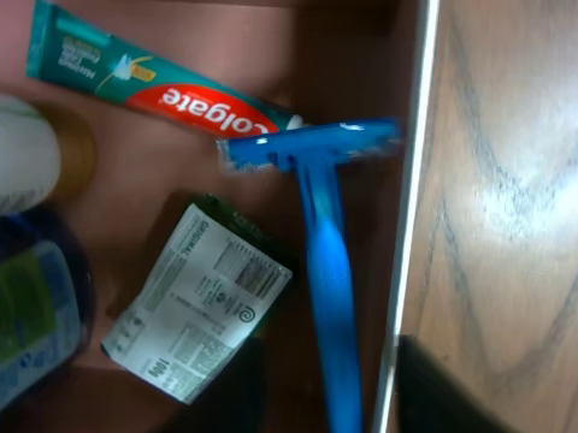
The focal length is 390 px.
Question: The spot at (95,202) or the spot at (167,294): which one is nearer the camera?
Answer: The closer one is the spot at (167,294).

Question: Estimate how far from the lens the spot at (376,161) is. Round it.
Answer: That's 0.17 m.

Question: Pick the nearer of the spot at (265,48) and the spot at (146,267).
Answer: The spot at (265,48) is the nearer one.

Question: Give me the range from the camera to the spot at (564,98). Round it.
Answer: It's roughly 0.16 m from the lens.

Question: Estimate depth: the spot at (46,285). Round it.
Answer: That's 0.18 m.

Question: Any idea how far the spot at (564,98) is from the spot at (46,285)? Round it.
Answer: Best guess: 0.24 m.

